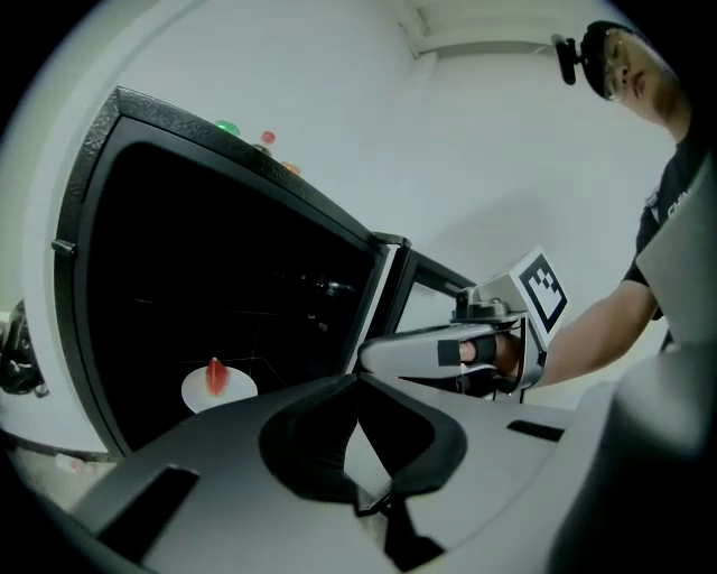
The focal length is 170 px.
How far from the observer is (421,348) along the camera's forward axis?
11.9 centimetres

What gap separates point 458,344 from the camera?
0.11 metres

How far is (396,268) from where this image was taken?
26.7 centimetres

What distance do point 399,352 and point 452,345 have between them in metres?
0.04

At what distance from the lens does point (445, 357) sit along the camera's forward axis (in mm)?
113

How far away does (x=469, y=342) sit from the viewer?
0.12m

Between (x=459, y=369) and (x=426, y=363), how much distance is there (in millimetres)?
26

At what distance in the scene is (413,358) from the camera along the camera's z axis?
120mm

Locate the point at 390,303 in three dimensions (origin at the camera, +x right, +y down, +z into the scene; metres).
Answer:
(0.047, 0.025, 0.266)

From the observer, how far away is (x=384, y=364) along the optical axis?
12.8 cm

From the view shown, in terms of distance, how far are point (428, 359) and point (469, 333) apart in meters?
0.04

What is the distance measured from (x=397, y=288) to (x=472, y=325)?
149 mm

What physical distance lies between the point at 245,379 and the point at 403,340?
1.441 ft

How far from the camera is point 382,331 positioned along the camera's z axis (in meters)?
0.27

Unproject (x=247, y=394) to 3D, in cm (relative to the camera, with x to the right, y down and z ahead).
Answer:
(-26.3, 24.8, 31.1)

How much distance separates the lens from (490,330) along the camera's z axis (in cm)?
11.3

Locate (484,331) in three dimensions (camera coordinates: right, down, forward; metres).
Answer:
(0.097, 0.034, 0.113)
